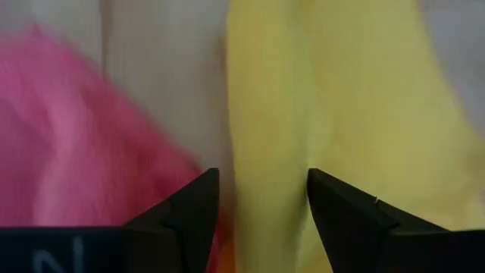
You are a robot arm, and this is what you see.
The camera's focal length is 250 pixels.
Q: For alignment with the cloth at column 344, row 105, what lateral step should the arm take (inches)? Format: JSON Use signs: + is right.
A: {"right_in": 2.2}
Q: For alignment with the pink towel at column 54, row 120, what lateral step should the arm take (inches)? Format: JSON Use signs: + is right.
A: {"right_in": -3.9}
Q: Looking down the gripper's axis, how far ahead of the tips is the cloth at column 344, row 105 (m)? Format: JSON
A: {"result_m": 0.063}
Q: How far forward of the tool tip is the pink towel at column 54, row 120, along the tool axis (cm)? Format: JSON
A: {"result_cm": 1.3}
